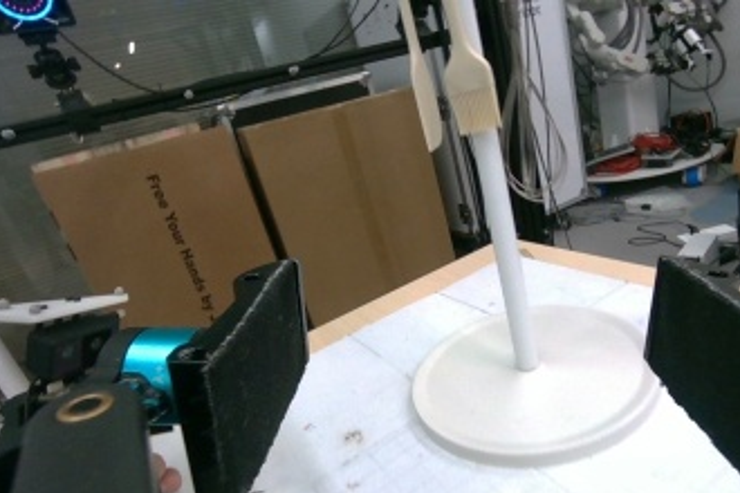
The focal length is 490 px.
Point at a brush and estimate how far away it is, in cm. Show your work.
Pixel: (469, 84)
Opposite edges: (446, 71), (485, 61)
Size in pixels = sqrt((485 - 446)^2 + (71 - 61)^2) = 40 px
Physical size: about 2.7 cm
Distance from the camera = focal length * physical size / size in pixels = 490 * 2.7 / 40 = 33.1 cm
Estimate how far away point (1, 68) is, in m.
2.180
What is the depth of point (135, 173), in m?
1.657
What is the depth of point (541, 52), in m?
2.385
